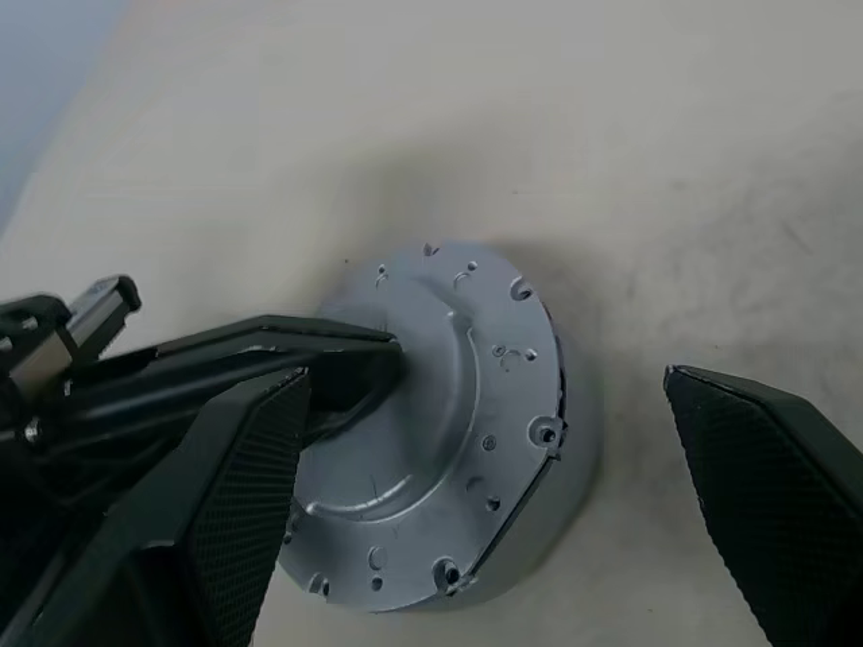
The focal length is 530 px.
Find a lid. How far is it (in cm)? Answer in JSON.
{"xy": [453, 406], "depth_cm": 12.0}
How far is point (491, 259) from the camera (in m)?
0.138
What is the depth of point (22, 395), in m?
0.112
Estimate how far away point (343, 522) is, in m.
0.130
